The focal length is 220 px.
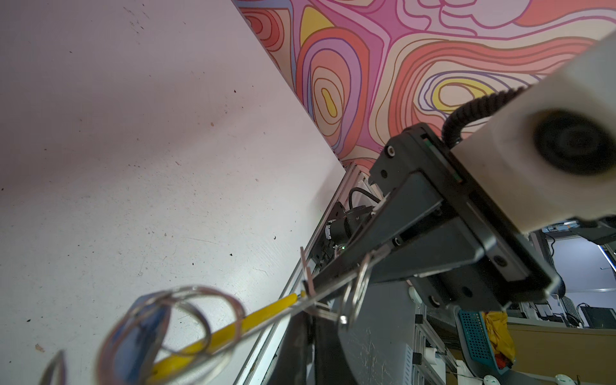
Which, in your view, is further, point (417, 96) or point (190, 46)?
point (417, 96)

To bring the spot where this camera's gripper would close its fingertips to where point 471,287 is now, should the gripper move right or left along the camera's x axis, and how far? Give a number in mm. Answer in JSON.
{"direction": "right", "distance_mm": 91}

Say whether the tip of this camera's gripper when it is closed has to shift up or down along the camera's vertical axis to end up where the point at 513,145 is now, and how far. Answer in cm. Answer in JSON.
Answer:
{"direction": "up", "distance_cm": 6.4}

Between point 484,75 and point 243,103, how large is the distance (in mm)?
580

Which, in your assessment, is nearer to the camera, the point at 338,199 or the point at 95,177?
the point at 95,177

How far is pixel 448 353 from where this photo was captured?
0.80m

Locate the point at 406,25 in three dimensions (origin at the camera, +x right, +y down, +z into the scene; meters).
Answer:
(0.238, -0.375, 0.527)

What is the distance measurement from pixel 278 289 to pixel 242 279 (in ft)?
0.27

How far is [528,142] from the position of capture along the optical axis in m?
0.06

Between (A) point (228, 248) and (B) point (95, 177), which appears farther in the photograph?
(A) point (228, 248)

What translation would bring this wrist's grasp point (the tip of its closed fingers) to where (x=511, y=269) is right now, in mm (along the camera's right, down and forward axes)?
(100, -14, 12)

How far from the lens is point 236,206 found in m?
0.42

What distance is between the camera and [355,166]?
78.8 centimetres

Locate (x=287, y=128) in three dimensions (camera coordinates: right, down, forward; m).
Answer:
(-0.062, -0.156, 0.596)

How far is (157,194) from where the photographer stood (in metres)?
0.33

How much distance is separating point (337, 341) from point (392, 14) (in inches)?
26.28

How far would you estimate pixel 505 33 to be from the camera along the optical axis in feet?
1.53

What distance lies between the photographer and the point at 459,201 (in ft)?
0.35

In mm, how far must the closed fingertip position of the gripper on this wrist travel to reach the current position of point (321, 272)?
18

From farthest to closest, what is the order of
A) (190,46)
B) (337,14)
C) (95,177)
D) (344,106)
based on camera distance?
1. (344,106)
2. (337,14)
3. (190,46)
4. (95,177)

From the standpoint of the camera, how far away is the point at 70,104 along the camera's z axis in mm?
294

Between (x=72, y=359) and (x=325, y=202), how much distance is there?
0.50 m

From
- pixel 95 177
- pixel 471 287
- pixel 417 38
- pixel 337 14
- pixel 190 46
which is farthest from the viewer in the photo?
pixel 337 14

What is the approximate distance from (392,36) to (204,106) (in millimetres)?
486

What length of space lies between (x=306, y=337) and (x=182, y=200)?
1.152ft

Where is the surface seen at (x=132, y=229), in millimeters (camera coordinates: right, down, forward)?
(-246, 53, 299)

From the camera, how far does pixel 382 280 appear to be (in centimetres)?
10.3
